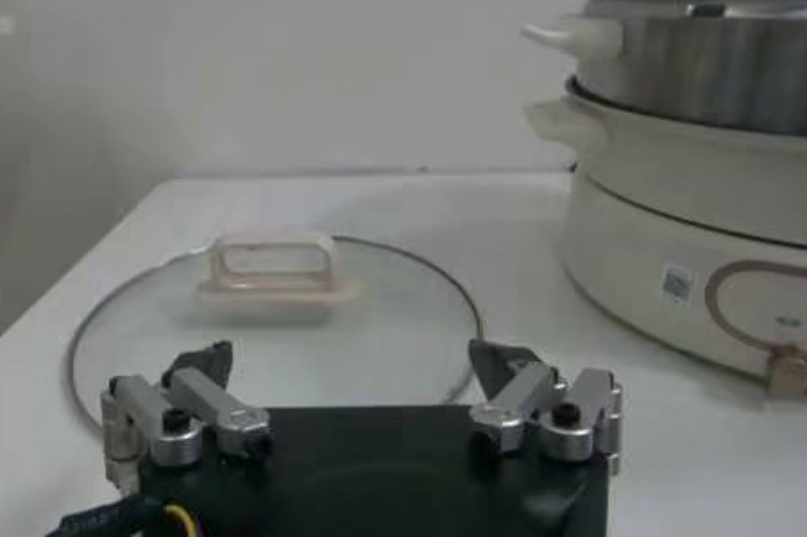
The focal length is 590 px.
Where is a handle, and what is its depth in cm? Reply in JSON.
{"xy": [586, 36], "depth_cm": 36.3}
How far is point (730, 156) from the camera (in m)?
0.305
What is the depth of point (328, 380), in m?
0.363
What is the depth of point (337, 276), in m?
0.413
